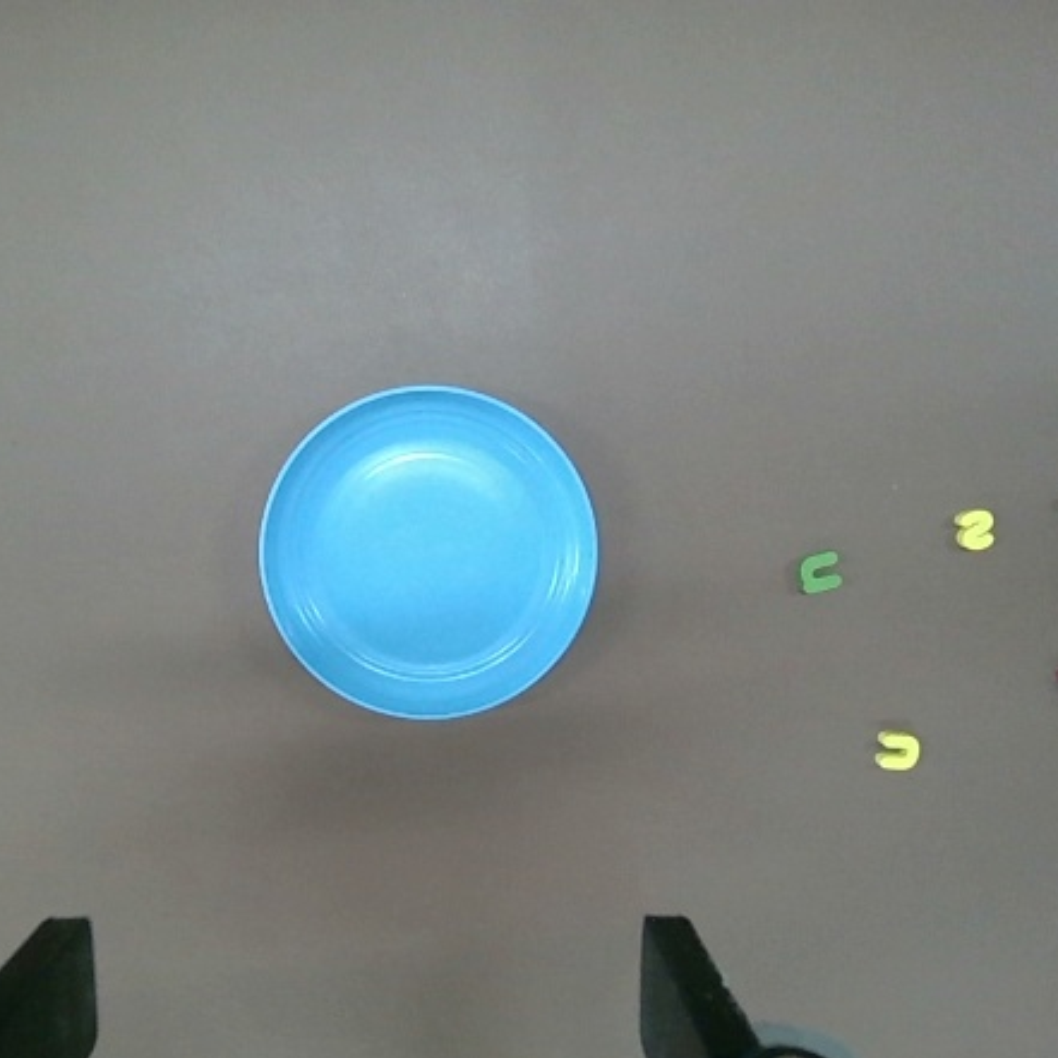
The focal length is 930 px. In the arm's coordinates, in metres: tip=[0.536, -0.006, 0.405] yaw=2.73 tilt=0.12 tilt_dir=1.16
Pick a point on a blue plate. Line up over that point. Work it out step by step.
Blue plate: pixel (430, 533)
Going straight down, the gripper lands at: (412, 550)
Error right in the image ≈ 0.011 m
Error up in the image ≈ 0.010 m
Image right, in the arm's axes = (cos(yaw), sin(yaw)) = (cos(2.73), sin(2.73)) = (-0.916, 0.400)
Image up, in the arm's axes = (-sin(yaw), cos(yaw)) = (-0.400, -0.916)
Move = error right × image right + error up × image up = 0.011 × (-0.916, 0.400) + 0.010 × (-0.400, -0.916) = (-0.014, -0.005) m
New position = tip + move = (0.536, -0.006) + (-0.014, -0.005) = (0.522, -0.011) m
Length of the move = √((-0.014)² + (-0.005)²) = 0.015 m
Lined up already (within 0.02 m)? 0.015 < 0.02, so yes
